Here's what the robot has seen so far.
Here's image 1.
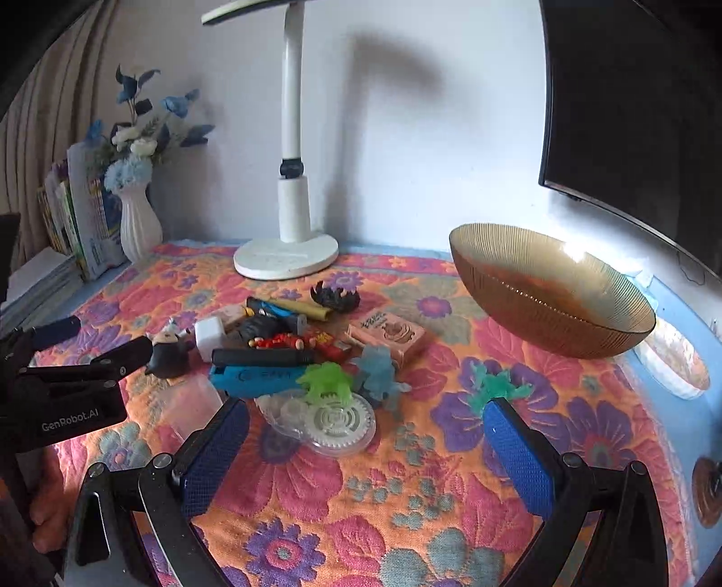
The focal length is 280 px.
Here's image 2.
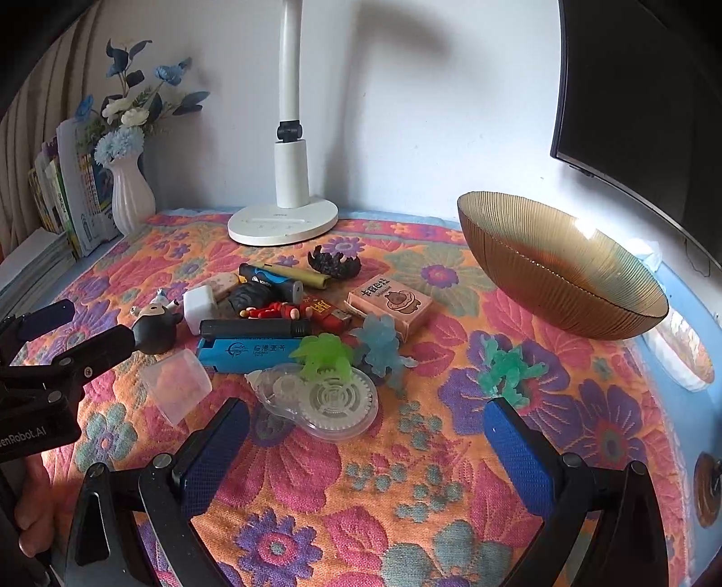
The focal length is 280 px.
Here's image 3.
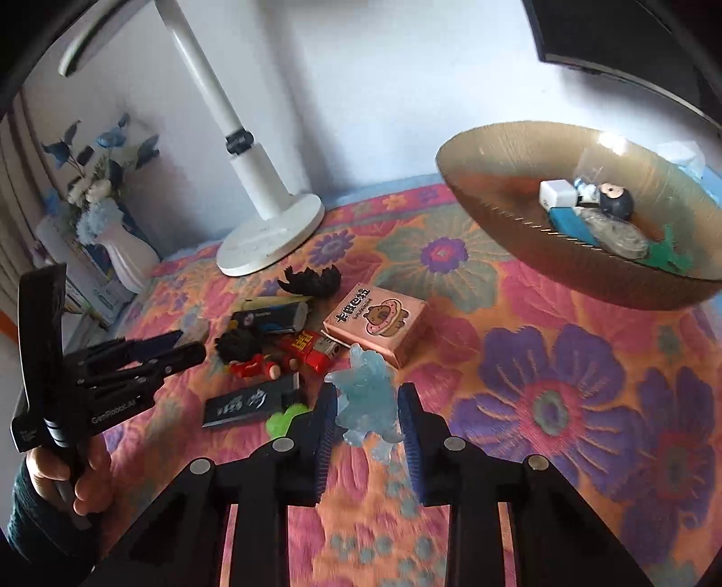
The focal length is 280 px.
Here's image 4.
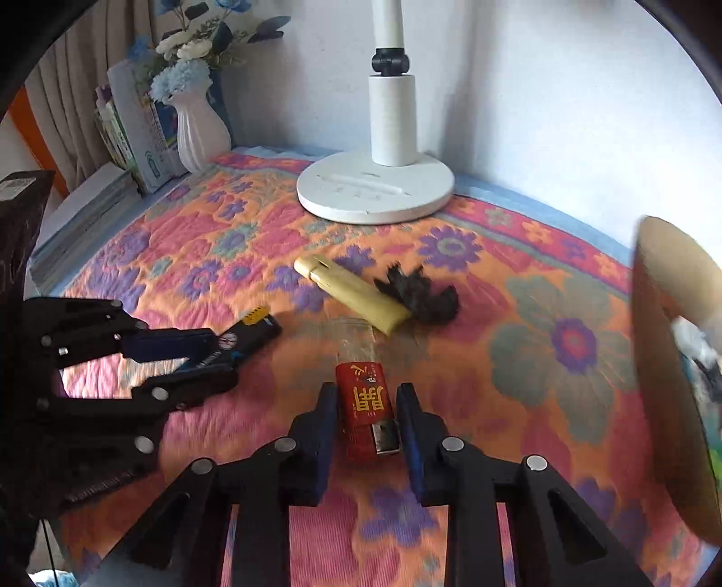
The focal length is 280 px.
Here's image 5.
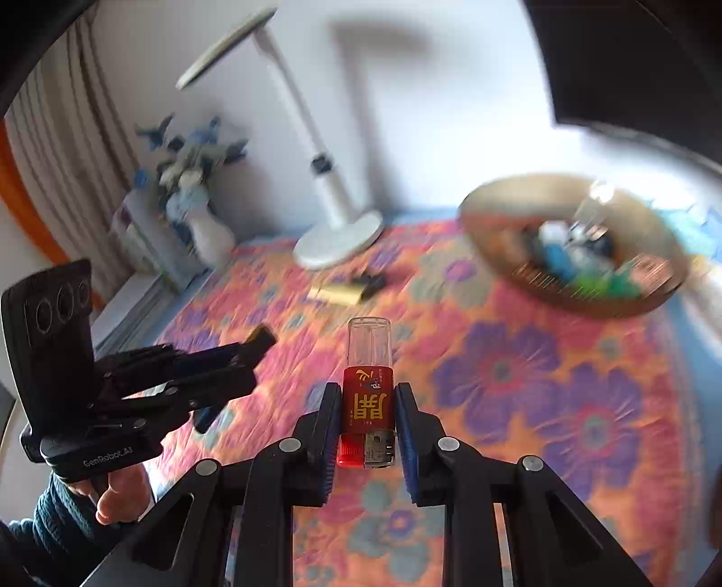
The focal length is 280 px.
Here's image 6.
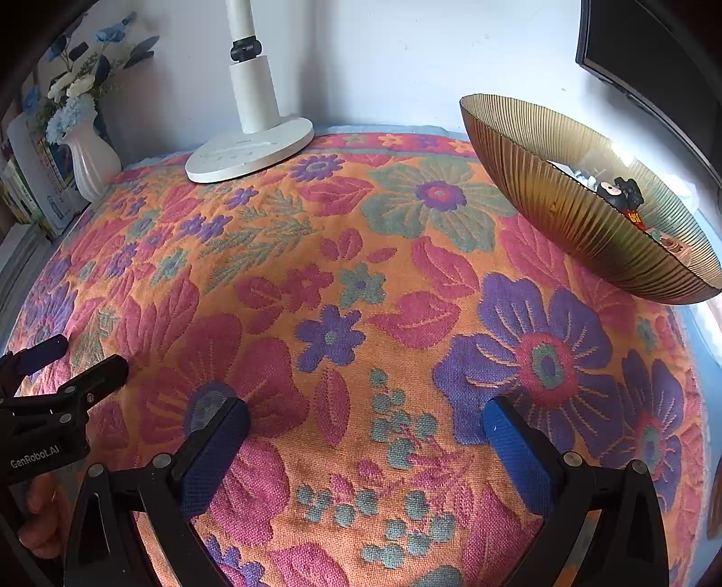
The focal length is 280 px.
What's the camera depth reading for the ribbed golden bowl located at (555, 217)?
Approximately 11.3 cm

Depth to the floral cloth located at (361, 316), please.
Approximately 13.4 cm

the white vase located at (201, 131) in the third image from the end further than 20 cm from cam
Yes

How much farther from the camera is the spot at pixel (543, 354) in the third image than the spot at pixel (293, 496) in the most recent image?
4.4 cm

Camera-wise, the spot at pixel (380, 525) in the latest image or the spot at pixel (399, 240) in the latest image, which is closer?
The spot at pixel (380, 525) in the latest image

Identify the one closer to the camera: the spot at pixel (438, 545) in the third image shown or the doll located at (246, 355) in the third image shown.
The spot at pixel (438, 545) in the third image shown

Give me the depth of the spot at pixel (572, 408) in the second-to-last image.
Approximately 15.8 cm

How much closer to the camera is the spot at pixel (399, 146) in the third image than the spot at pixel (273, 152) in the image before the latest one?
15.4 cm

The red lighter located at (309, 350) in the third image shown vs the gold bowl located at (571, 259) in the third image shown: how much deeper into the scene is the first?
Approximately 8.2 cm

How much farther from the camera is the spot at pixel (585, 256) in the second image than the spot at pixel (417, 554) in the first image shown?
18.2 cm

